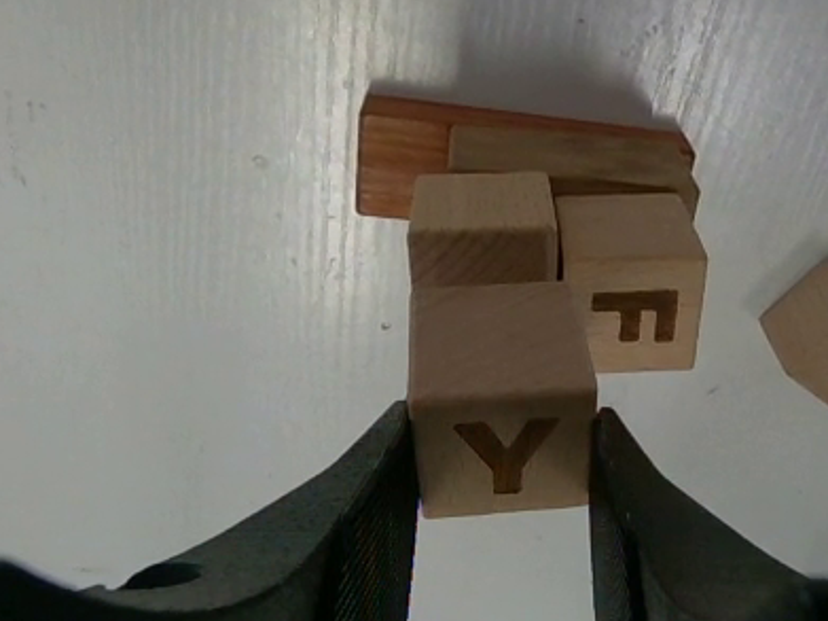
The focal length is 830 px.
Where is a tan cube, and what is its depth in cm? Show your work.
Position in the image: (483, 227)
Edges: (409, 230), (555, 227)
Span in the image = √((555 - 409)² + (230 - 227)²) = 146 px
Physical span ≈ 2.9 cm
Distance = focal length · physical span / span in the image = 830 · 2.9 / 146 = 16.5 cm
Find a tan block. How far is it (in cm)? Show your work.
Position in the image: (634, 259)
Edges: (630, 196), (636, 370)
Span in the image = √((636 - 630)² + (370 - 196)²) = 174 px
Physical span ≈ 3.9 cm
Distance = focal length · physical span / span in the image = 830 · 3.9 / 174 = 18.6 cm
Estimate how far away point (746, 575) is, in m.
0.076
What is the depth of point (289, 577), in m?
0.073
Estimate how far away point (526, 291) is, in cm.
15.8
